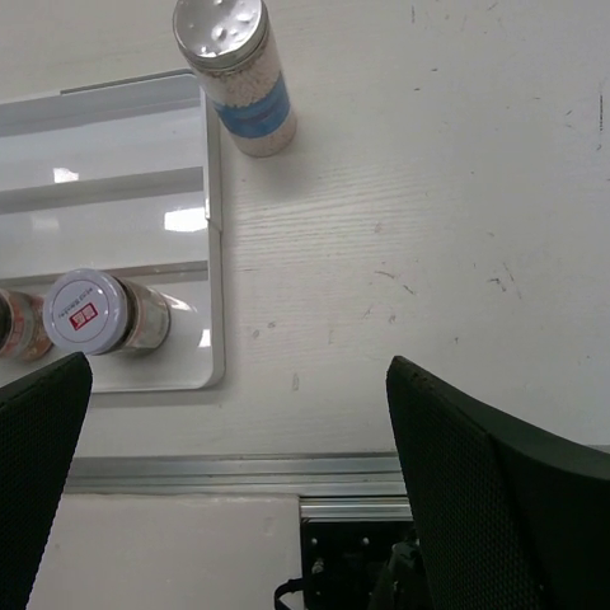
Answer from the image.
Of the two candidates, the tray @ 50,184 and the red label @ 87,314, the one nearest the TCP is the red label.
